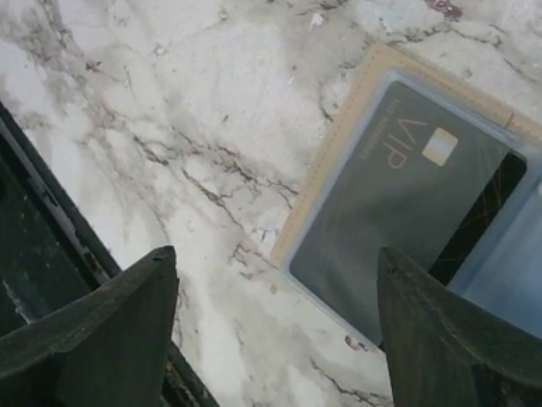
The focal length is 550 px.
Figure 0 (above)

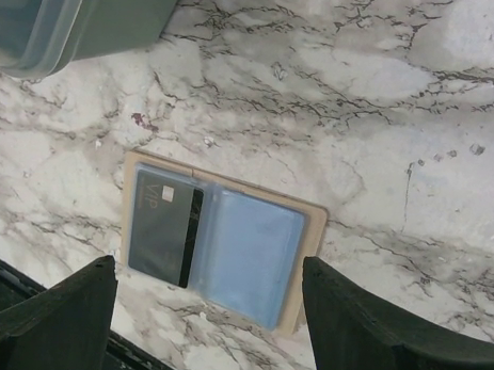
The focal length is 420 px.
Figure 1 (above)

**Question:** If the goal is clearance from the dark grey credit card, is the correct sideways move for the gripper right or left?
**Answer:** right

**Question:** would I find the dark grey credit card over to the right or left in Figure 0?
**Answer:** right

